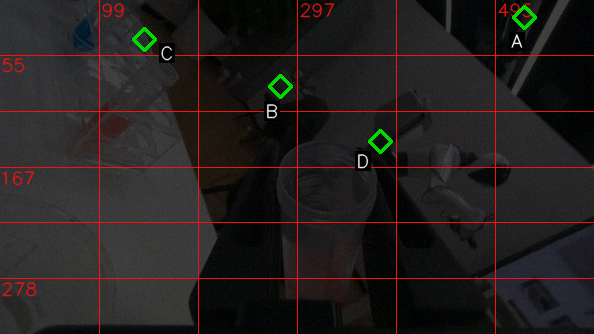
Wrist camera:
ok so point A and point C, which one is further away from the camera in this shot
Point A.
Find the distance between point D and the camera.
Roughly 1.83 m.
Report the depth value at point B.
Roughly 3.27 m.
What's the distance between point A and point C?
Roughly 4.85 m.
